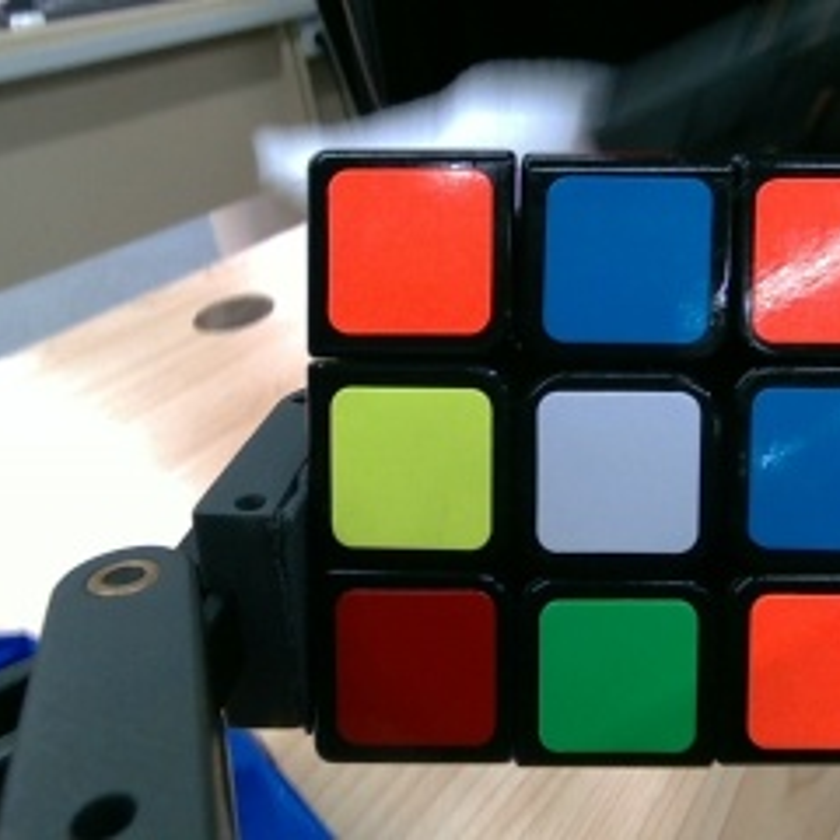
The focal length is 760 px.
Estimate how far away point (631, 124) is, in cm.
12.3
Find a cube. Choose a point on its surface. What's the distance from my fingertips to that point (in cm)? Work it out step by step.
Where the fingertips would meet: pixel (574, 433), depth: about 11.2 cm
Cube: pixel (621, 460), depth: about 7.3 cm
Forward = object depth - fingertip depth = 7.3 - 11.2 = -3.9 cm
Right of the fingertips: about 0.1 cm
Down from the fingertips: about 0.2 cm
Total distance = sqrt(forward^2 + right^2 + down^2) = sqrt((-3.9)^2 + 0.1^2 + 0.2^2) = 3.9 cm
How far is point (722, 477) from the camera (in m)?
0.073
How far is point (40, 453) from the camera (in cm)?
35.8
